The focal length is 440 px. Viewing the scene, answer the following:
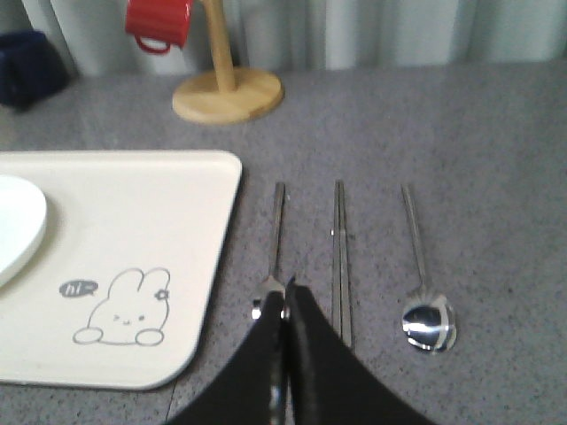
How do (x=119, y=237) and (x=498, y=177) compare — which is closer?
(x=119, y=237)

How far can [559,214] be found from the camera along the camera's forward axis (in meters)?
0.385

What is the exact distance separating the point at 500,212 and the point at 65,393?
0.374 metres

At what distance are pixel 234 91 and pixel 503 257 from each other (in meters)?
0.378

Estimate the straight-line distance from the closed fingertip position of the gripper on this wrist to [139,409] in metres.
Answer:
0.217

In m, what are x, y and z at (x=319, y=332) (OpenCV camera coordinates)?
(0.008, 0.026, 0.089)

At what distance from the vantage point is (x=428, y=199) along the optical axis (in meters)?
0.411

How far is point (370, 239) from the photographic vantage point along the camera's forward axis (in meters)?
0.379

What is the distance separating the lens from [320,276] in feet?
1.155

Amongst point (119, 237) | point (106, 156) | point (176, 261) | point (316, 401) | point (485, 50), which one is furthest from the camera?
point (485, 50)

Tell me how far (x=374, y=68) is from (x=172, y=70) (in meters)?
0.302

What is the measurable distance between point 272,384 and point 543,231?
37.4cm

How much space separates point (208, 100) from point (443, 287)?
0.370 m

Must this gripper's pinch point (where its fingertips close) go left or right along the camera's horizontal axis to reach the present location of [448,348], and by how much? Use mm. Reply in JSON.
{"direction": "right", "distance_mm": 111}

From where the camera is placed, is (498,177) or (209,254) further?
(498,177)

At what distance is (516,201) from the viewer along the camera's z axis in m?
0.401

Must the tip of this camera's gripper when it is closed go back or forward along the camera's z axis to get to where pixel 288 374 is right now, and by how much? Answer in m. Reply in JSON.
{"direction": "back", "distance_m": 0.024}

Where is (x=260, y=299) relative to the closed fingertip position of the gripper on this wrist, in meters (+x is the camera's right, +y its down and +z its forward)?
(-0.018, 0.044, 0.222)

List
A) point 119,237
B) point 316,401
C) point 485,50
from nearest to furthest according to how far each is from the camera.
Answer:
point 316,401, point 119,237, point 485,50

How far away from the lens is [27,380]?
0.964 ft

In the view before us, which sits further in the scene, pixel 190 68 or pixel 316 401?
pixel 190 68

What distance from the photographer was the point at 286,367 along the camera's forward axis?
3.48 inches

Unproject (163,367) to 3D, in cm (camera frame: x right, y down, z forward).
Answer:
(-7.9, 11.2, 29.6)

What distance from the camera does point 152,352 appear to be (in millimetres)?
311

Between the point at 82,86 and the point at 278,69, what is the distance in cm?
28.7

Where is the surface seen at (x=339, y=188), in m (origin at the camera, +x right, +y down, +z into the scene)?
(0.058, -0.014, 0.430)

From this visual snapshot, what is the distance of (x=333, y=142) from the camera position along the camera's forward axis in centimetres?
49.1
